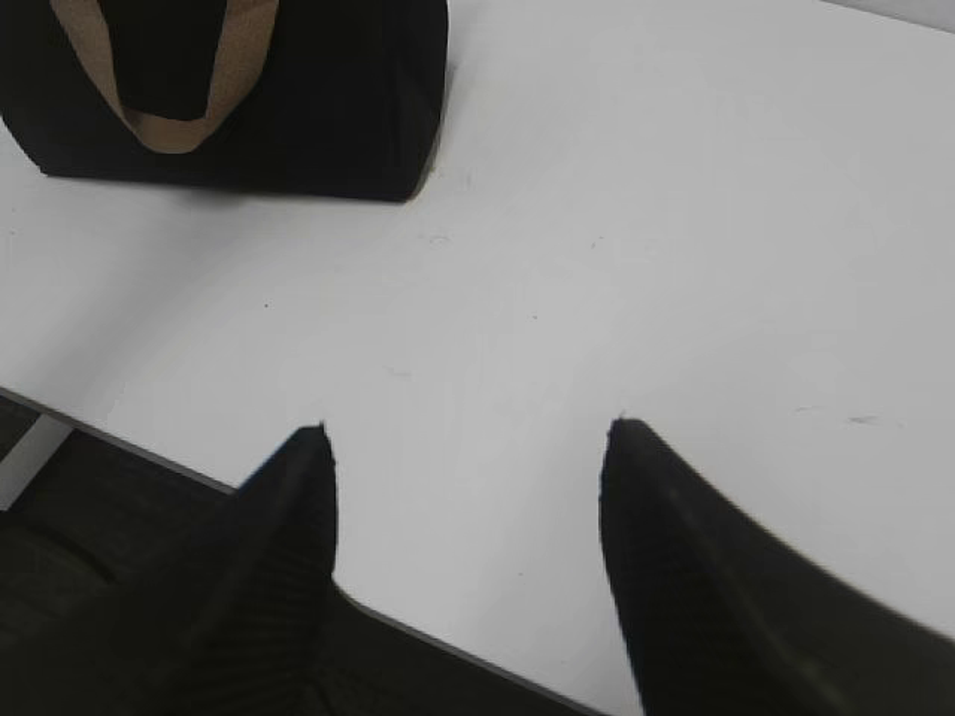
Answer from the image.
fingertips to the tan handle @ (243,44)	34cm
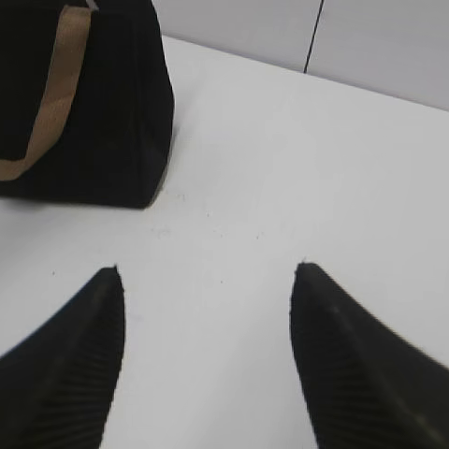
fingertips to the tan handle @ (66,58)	32cm
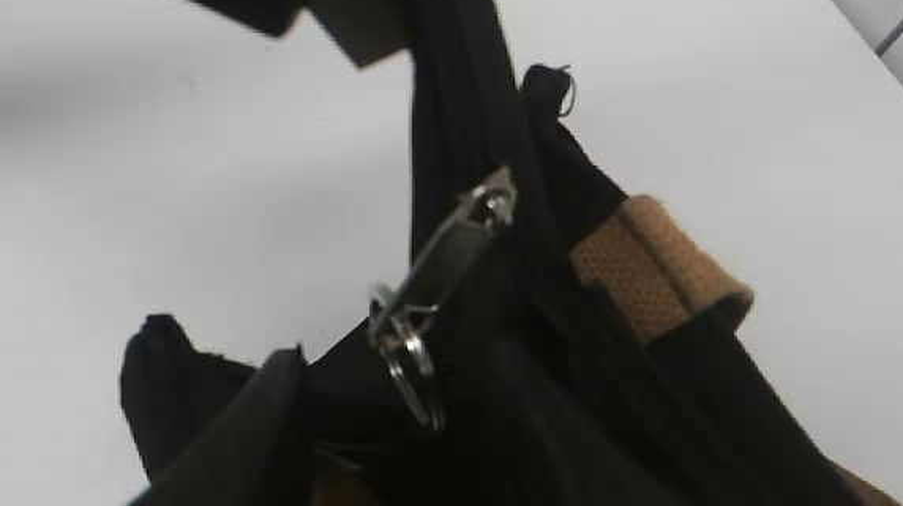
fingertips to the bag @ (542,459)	4cm
